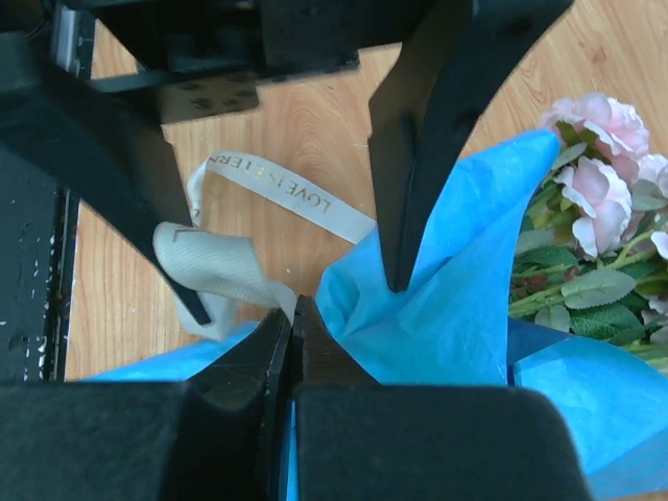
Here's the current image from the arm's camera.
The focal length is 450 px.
<question>Is the spot at (139,220) more distant from the camera than 300 mm? Answer yes or no.</question>
<answer>no</answer>
<question>What is the distance between the camera and the spot at (425,430)?</question>
<answer>32 mm</answer>
<question>What distance separates the spot at (626,159) from the camera?</question>
<answer>303 mm</answer>
<question>nearer the camera? the spot at (384,143) or the spot at (657,315)</question>
<answer>the spot at (384,143)</answer>
<question>Who's farther from the camera here, the spot at (637,184) or the spot at (106,85)?</question>
<answer>the spot at (637,184)</answer>
